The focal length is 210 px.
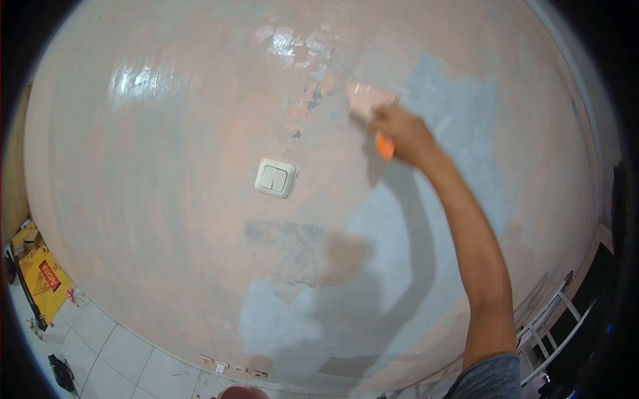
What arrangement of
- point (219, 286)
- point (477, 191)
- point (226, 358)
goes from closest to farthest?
point (477, 191), point (219, 286), point (226, 358)

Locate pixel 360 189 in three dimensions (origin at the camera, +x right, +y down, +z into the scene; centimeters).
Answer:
(10.6, -5.2, 46.3)

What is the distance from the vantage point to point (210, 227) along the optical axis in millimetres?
506

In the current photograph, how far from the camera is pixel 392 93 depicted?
0.370 metres

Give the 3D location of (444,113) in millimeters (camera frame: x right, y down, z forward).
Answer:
(317, -241, 384)

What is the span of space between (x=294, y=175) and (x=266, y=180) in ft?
0.203

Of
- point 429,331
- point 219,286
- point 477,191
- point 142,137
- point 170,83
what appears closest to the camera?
point 170,83

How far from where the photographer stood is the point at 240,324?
68.5 centimetres

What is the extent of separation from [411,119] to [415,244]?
377 mm

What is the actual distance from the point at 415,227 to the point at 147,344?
176.7cm

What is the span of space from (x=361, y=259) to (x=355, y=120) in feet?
1.184

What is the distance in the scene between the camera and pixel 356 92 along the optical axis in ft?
1.213

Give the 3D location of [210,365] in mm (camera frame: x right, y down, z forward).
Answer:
(-626, 931, 865)

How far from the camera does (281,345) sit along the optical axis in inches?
29.13

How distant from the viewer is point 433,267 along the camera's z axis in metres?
0.564

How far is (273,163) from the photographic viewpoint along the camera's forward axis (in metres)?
0.426

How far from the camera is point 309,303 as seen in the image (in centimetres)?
61.8

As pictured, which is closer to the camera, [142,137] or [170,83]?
[170,83]

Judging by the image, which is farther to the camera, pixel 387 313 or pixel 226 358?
pixel 226 358

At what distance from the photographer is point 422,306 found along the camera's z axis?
0.651 m

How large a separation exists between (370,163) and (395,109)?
6.49 inches

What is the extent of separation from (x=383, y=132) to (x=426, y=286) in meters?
0.565

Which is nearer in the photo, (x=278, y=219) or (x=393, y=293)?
(x=278, y=219)
